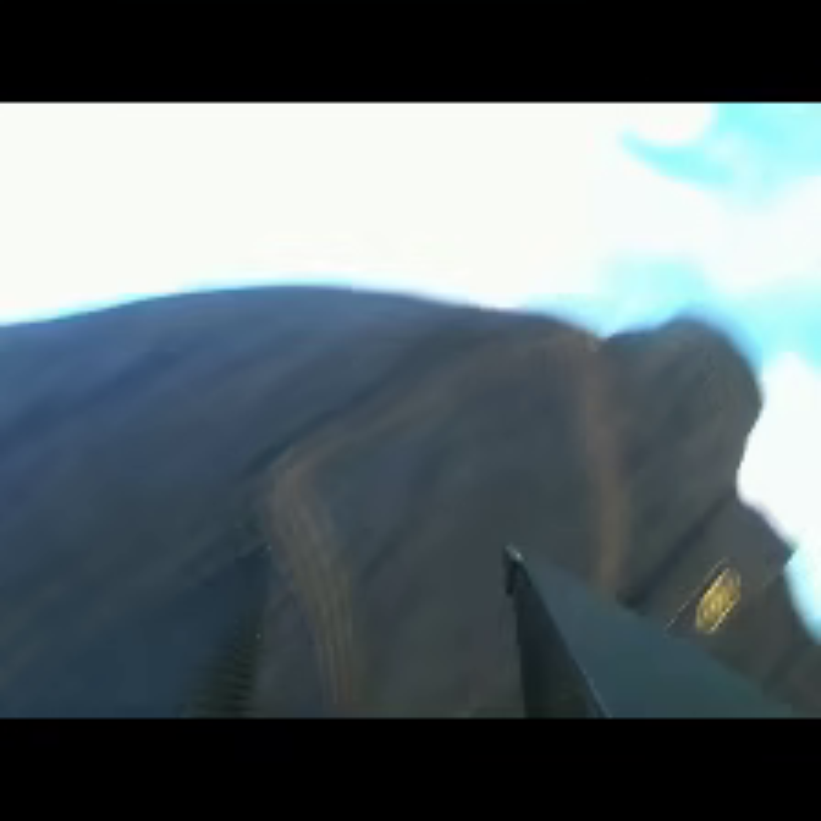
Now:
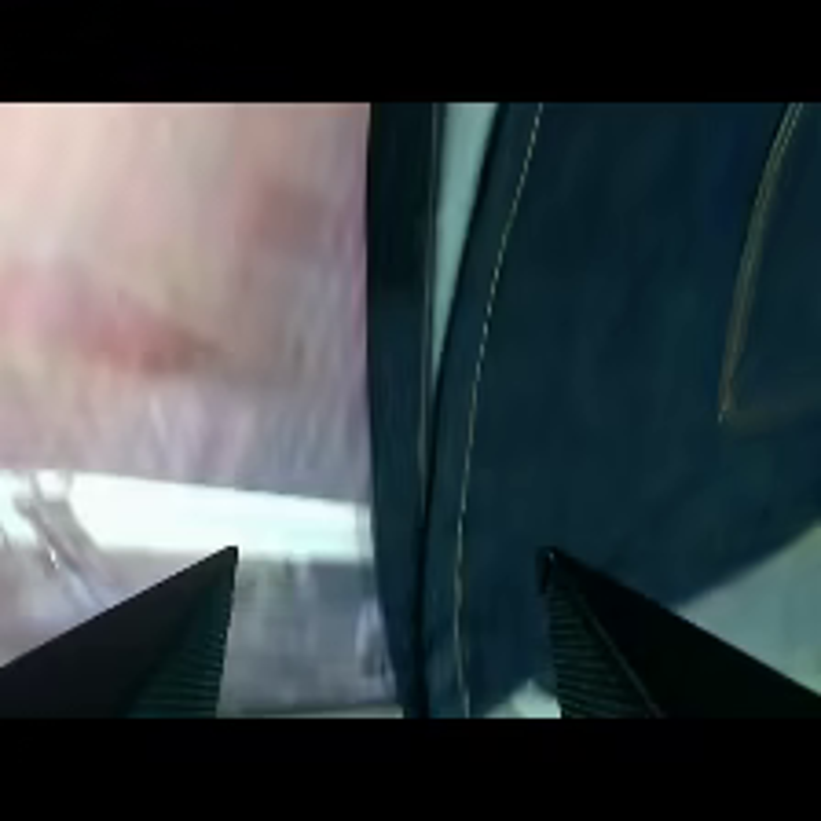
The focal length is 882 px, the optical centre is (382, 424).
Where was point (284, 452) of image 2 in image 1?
out of view
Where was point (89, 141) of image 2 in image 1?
out of view
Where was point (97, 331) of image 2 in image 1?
out of view
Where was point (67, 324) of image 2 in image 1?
out of view
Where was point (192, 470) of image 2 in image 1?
out of view
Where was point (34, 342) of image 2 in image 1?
out of view
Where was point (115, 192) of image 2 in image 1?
out of view
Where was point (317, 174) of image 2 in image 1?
out of view
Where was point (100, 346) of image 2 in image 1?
out of view
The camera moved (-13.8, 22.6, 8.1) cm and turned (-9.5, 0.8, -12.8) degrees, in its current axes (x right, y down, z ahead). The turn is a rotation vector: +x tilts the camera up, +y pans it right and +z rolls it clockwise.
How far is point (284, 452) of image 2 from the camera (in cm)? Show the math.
Same point in image 1: out of view, so can't triangulate
Depth by eye: about 21.4 cm
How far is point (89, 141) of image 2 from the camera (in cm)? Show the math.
Same point in image 1: out of view, so can't triangulate
Depth by eye: about 16.7 cm
